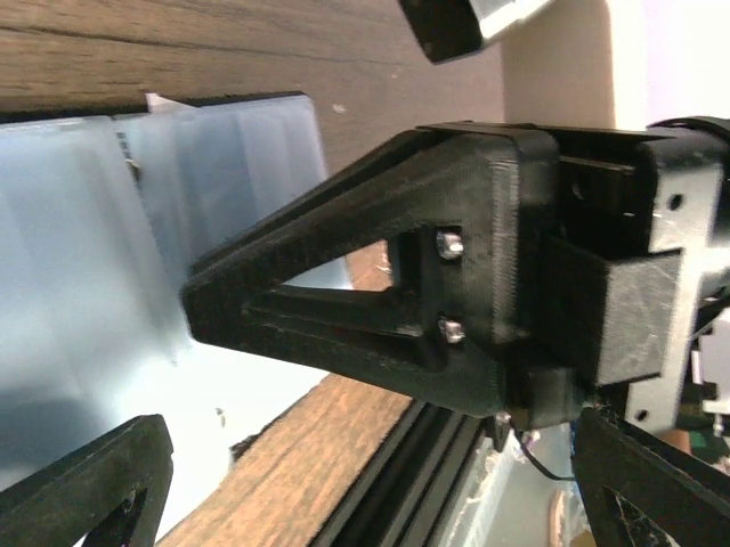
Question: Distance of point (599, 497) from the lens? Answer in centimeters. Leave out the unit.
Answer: 8.4

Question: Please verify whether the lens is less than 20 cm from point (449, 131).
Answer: Yes

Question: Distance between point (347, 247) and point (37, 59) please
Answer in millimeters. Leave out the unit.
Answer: 78

